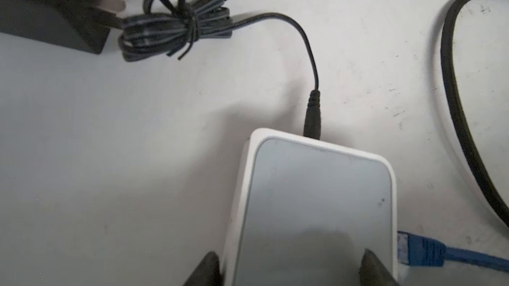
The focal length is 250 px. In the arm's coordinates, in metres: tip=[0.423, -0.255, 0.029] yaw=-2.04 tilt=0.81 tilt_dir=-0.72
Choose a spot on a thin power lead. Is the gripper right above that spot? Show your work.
Thin power lead: pixel (312, 116)
Going straight down, the gripper lands at: (286, 264)
Offset right in the picture ~ 0.014 m
Offset up in the picture ~ 0.058 m
Picture right, in the arm's axes = (cos(yaw), sin(yaw)) = (cos(-2.04), sin(-2.04)) = (-0.452, -0.892)
Picture up, in the arm's axes = (-sin(yaw), cos(yaw)) = (0.892, -0.452)
Move = offset right * picture right + offset up * picture up = 0.014 * (-0.452, -0.892) + 0.058 * (0.892, -0.452) = (0.045, -0.039) m
Target = tip + move = (0.423, -0.255) + (0.045, -0.039) = (0.468, -0.294) m
Length of the move = sqrt(0.045**2 + (-0.039)**2) = 0.060 m
Lined up (within 0.02 m)? 0.060 >= 0.02, so no
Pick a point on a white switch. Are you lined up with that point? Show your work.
White switch: pixel (317, 196)
Going straight down, the gripper lands at: (286, 264)
Offset right in the picture ~ 0.011 m
Offset up in the picture ~ 0.024 m
Picture right, in the arm's axes = (cos(yaw), sin(yaw)) = (cos(-2.04), sin(-2.04)) = (-0.452, -0.892)
Picture up, in the arm's axes = (-sin(yaw), cos(yaw)) = (0.892, -0.452)
Move = offset right * picture right + offset up * picture up = 0.011 * (-0.452, -0.892) + 0.024 * (0.892, -0.452) = (0.016, -0.021) m
Target = tip + move = (0.423, -0.255) + (0.016, -0.021) = (0.439, -0.276) m
Length of the move = sqrt(0.016**2 + (-0.021)**2) = 0.026 m
Lined up (within 0.02 m)? 0.026 >= 0.02, so no
